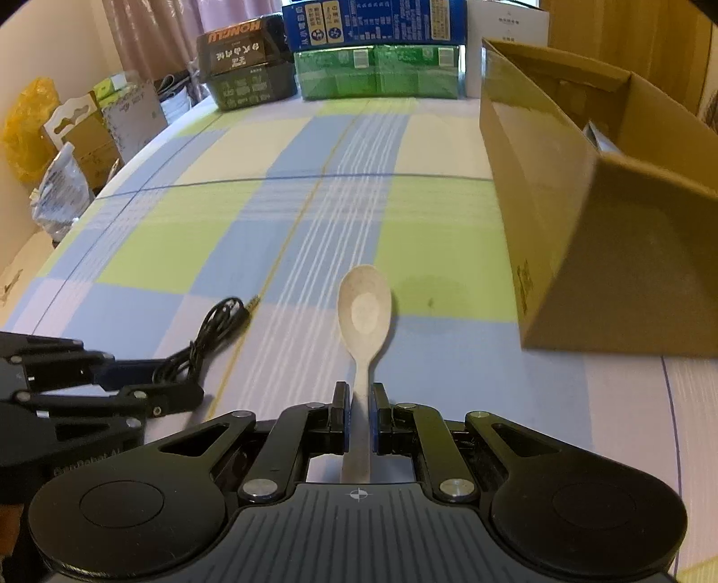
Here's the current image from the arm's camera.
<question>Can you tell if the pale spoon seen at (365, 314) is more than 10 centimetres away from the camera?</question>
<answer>Yes</answer>
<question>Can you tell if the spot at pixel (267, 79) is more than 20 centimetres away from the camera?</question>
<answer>Yes</answer>
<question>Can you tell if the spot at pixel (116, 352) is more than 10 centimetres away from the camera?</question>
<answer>Yes</answer>
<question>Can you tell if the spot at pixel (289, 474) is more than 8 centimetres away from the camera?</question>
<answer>No</answer>
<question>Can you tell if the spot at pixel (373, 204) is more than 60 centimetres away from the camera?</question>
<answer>No</answer>
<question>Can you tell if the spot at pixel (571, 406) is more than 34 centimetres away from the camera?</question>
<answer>No</answer>
